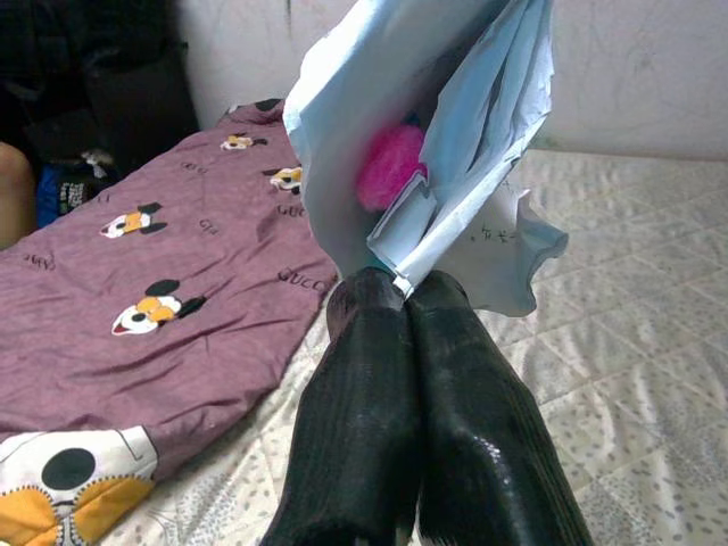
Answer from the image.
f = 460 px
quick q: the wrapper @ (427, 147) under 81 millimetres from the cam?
No.
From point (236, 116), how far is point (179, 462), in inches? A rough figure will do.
Around 47 inches, point to point.
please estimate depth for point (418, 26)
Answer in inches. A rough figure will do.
Somewhere near 3 inches.
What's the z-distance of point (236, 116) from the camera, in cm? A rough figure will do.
About 144 centimetres from the camera.
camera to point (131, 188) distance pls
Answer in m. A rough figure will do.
The camera is 1.11 metres from point (131, 188).
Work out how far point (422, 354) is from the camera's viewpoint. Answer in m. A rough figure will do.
0.07 metres or so.
